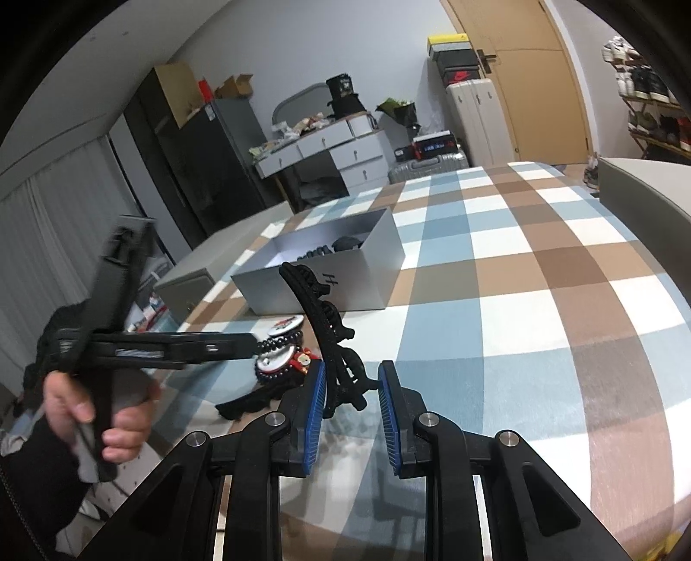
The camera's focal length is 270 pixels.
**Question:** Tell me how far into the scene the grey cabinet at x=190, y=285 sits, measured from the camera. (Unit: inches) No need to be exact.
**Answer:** 23 in

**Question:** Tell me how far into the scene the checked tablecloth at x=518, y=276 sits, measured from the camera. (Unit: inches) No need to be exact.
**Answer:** 8 in

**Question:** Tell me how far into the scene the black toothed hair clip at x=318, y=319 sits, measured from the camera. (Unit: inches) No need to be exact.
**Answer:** 5 in

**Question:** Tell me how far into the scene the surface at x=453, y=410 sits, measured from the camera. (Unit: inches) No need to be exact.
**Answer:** 6 in

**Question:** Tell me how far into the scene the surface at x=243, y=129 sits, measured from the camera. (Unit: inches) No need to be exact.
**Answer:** 69 in

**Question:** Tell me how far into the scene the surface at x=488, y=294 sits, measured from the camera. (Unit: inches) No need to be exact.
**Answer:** 8 in

